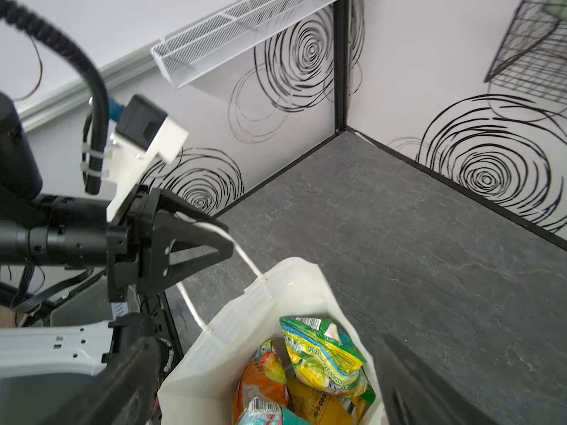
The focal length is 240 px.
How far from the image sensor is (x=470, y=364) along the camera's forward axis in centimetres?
40.2

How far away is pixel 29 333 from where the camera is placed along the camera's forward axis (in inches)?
12.19

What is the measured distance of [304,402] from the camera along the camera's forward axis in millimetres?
322

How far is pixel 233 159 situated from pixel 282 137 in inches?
6.92

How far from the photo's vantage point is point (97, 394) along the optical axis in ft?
0.20

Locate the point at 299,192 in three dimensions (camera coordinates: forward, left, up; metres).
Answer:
(0.677, -0.042, 0.053)

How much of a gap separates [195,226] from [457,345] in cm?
46.7

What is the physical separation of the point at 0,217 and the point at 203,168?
1.662 ft

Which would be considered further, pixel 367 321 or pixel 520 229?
pixel 520 229

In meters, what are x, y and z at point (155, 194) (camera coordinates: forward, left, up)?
(0.216, 0.122, 0.016)

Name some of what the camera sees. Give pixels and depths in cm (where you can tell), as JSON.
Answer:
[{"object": "green-yellow packet", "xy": [323, 356], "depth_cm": 31.9}, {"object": "white cord handle", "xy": [245, 257]}]

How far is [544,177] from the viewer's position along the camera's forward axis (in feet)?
1.63

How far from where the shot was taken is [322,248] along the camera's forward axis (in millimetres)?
563

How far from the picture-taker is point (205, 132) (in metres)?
0.59

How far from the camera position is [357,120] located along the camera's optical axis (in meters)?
0.81

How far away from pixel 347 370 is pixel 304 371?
0.07 metres

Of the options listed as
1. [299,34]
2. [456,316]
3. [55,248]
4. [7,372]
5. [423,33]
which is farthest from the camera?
[299,34]

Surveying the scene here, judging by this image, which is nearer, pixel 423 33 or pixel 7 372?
pixel 7 372
